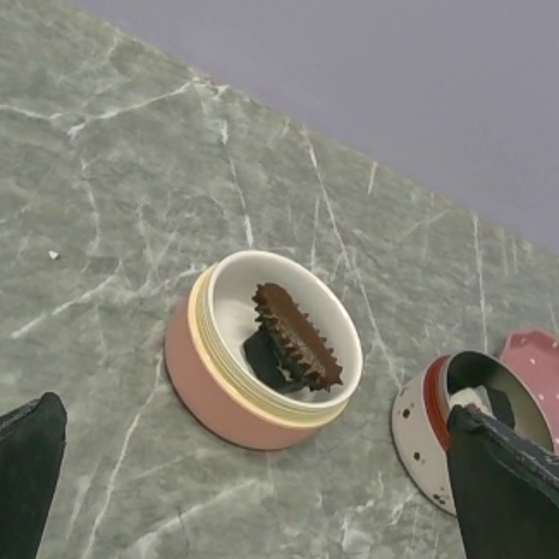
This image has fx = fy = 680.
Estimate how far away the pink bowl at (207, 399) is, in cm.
39.7
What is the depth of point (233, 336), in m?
0.419
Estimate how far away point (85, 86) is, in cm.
50.2
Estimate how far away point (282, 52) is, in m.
0.608
